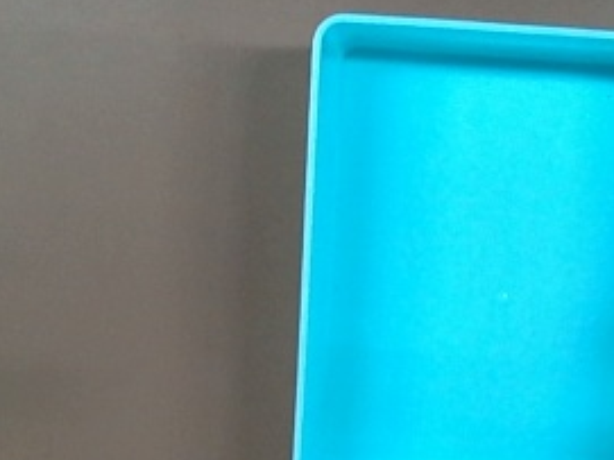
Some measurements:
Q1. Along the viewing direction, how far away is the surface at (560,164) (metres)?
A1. 0.54

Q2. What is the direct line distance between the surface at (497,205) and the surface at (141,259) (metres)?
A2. 0.23

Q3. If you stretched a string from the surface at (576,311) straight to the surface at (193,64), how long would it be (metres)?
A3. 0.29

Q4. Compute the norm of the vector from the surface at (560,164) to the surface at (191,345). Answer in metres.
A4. 0.26

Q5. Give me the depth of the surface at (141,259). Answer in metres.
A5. 0.57

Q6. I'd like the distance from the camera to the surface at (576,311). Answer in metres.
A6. 0.55

